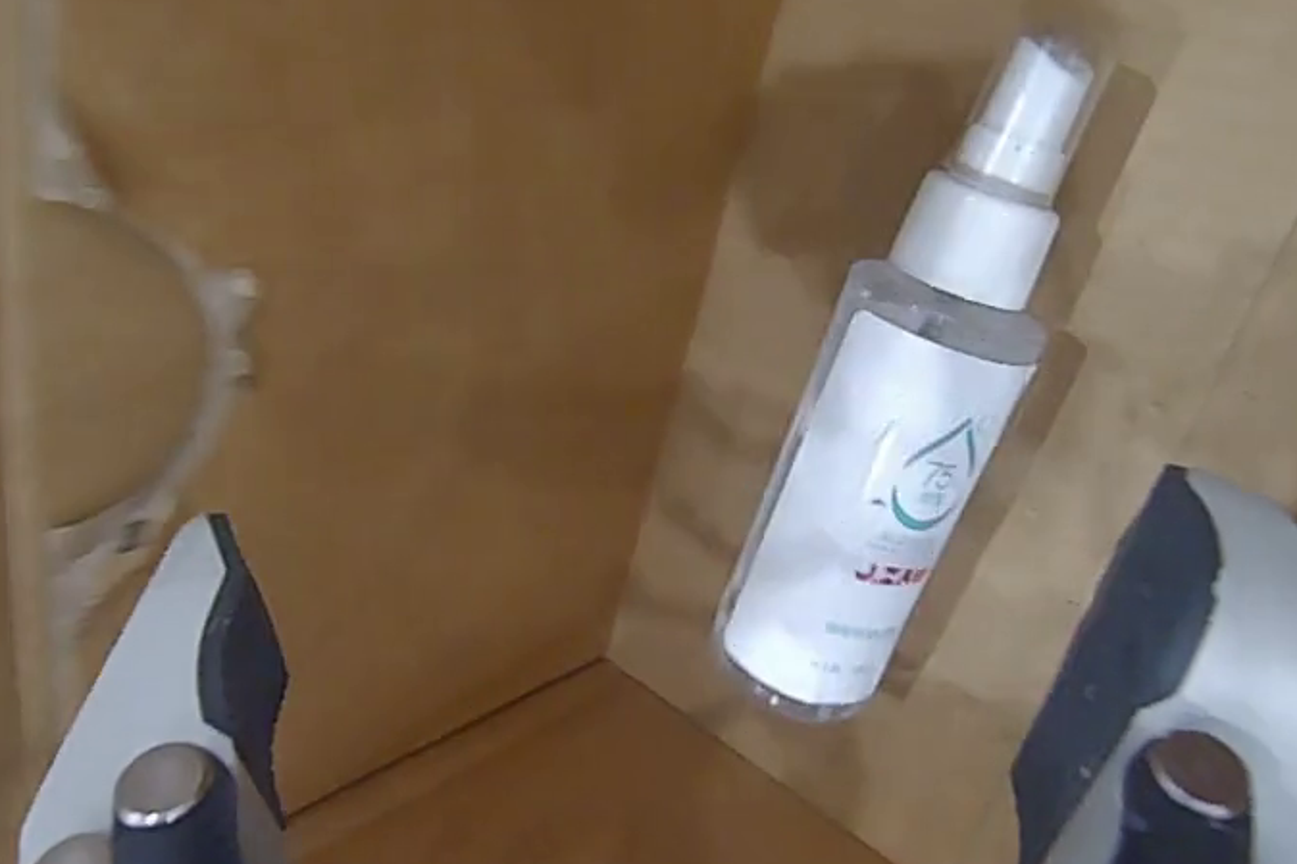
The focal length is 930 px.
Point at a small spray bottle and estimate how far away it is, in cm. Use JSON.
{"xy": [926, 356], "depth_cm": 15.5}
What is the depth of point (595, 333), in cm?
20.3
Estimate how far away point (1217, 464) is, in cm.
16.3
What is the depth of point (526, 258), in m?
0.177
